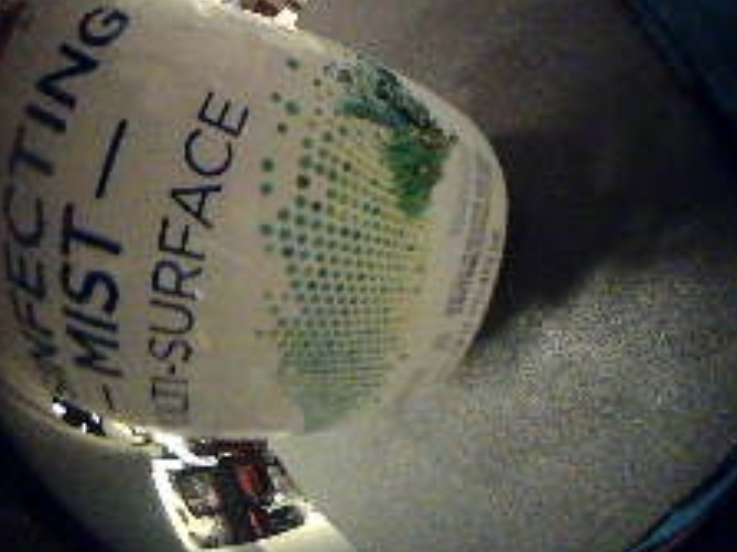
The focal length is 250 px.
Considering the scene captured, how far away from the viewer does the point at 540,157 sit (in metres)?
0.068

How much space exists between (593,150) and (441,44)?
0.321 ft

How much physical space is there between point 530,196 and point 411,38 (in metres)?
0.123

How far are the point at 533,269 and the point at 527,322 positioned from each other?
0.019m

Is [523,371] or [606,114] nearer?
[606,114]

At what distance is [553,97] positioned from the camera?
0.195 ft

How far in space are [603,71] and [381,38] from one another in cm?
14.7

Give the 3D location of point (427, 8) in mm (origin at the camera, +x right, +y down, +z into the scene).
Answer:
(35, -160, 89)

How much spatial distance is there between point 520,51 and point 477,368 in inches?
5.28

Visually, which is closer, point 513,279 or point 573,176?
point 573,176

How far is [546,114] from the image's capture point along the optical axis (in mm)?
63

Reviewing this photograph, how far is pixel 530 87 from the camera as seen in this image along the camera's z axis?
0.212 feet

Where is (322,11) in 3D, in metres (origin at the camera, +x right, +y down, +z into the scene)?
(-0.067, -0.303, 0.181)

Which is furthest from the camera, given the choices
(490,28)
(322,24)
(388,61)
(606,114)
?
(322,24)

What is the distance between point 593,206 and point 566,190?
0.011 m

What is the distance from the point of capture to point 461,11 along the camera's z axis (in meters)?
0.076

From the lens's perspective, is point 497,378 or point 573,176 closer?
point 573,176

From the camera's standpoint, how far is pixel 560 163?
2.51 inches

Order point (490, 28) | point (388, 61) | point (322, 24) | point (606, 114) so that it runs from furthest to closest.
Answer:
point (322, 24) → point (388, 61) → point (490, 28) → point (606, 114)

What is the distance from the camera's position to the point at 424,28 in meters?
0.094

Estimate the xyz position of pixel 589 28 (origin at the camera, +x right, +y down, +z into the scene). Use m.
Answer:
(0.088, -0.086, 0.038)

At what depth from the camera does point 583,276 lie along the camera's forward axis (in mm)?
65

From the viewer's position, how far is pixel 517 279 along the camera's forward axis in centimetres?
8.1
